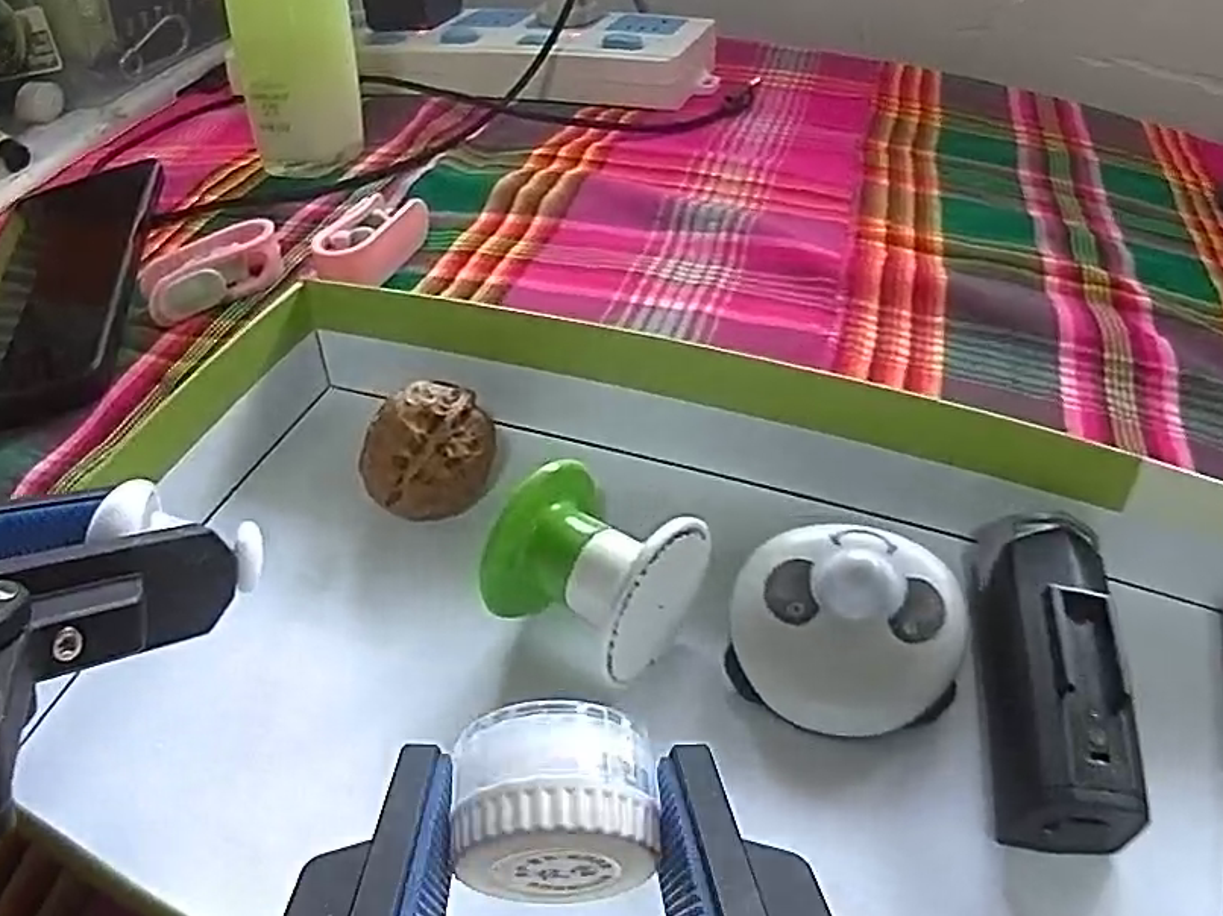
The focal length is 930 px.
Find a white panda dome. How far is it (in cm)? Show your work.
Pixel: (848, 628)
Edges: (848, 525), (848, 739)
Size in the image = 739 − 525 = 214 px
Physical size ≈ 3.9 cm
Depth = focal length × physical size / size in the image = 930 × 3.9 / 214 = 16.9 cm
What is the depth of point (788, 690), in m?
0.163
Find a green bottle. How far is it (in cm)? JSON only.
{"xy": [287, 3], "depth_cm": 30.4}
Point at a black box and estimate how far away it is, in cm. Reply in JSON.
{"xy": [1061, 686], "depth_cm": 14.1}
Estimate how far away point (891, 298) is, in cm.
25.8
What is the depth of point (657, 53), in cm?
36.4
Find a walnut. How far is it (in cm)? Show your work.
Pixel: (431, 446)
Edges: (360, 451), (499, 451)
Size in the image = 499 − 360 = 139 px
Physical size ≈ 3.0 cm
Depth = focal length × physical size / size in the image = 930 × 3.0 / 139 = 20.1 cm
